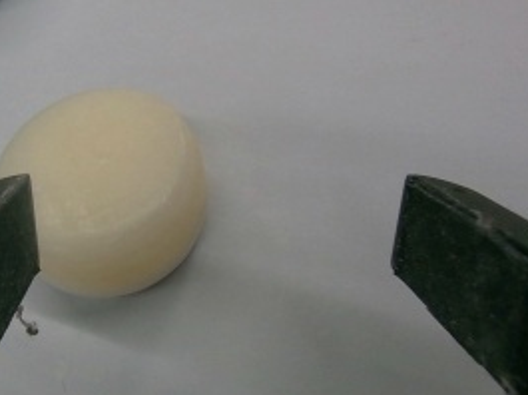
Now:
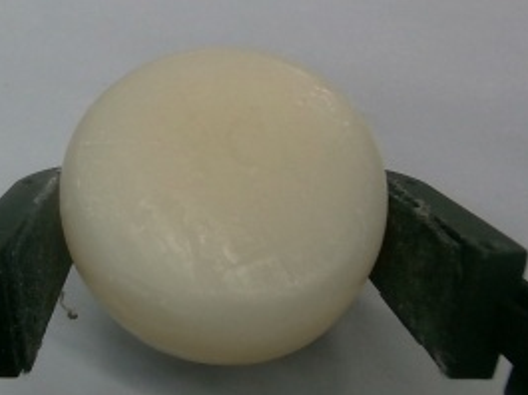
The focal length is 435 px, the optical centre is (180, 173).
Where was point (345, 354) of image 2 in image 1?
[182, 306]
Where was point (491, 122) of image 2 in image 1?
[309, 124]
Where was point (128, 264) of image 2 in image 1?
out of view
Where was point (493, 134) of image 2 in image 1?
[310, 133]
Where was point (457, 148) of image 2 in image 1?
[282, 146]
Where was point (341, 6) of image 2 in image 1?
[205, 50]
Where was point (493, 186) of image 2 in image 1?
[306, 171]
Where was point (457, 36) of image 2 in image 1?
[290, 63]
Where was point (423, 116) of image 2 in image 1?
[258, 125]
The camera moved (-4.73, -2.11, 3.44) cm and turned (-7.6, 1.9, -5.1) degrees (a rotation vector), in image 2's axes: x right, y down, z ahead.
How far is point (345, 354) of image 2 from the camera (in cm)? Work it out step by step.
In image 1: (182, 306)
Lens distortion: small
Corrected for the turn = (182, 306) rotated by (7.6, -1.9, 5.1) degrees = (159, 244)
Disparity in x = 159 - 345 = -186 px
Pixels from centre = 159 - 180 = -21 px
Depth = (focal length × move right - pixels from centre × move ahead) / disparity = (435 × (-4.73) - (-21) × 3.44) / (-186) = (-2057.55 - (-72.24)) / (-186) = -1985.31 / (-186) = 10.7 cm
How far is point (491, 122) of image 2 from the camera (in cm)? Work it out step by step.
In image 1: (309, 124)
Lens distortion: small
Corrected for the turn = (309, 124) rotated by (7.6, -1.9, 5.1) degrees = (303, 76)
Disparity in x = 303 - 491 = -188 px
Pixels from centre = 303 - 180 = 123 px
Depth = (focal length × move right - pixels from centre × move ahead) / disparity = (435 × (-4.73) - 123 × 3.44) / (-188) = (-2057.55 - 423.12) / (-188) = -2480.67 / (-188) = 13.2 cm
